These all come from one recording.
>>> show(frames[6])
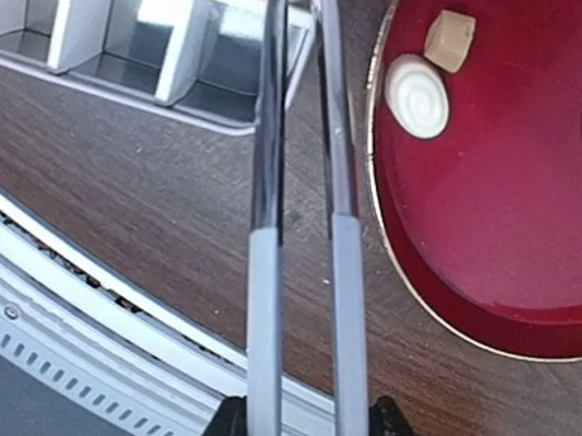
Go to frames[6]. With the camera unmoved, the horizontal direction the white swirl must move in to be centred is left.
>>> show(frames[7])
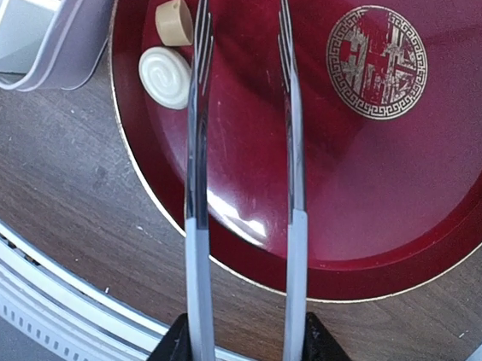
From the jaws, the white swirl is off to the left as seen in the photo.
